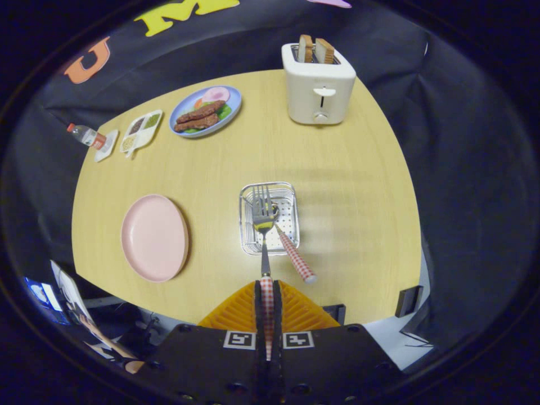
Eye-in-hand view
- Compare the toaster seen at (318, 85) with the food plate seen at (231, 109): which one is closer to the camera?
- The toaster.
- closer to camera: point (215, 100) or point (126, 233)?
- Point (126, 233).
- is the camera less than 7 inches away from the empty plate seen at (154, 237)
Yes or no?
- No.
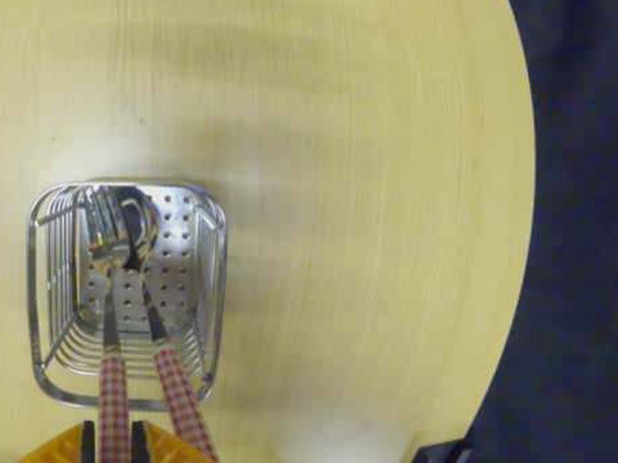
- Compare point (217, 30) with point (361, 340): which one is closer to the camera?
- Point (217, 30).
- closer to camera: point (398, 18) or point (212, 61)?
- Point (212, 61).
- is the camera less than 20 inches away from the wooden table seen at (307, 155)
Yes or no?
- Yes.
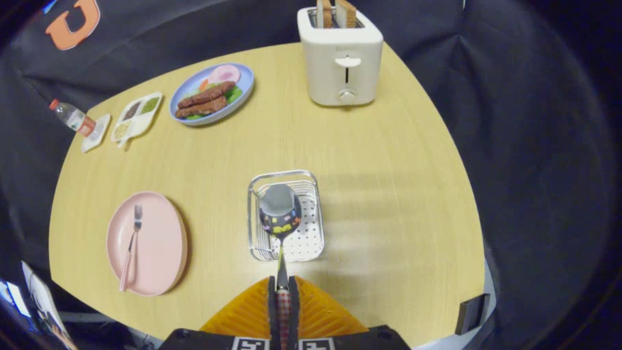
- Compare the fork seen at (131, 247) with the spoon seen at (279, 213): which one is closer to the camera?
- The spoon.
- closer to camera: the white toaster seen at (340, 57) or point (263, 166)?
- The white toaster seen at (340, 57).
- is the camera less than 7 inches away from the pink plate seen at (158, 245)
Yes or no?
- No.
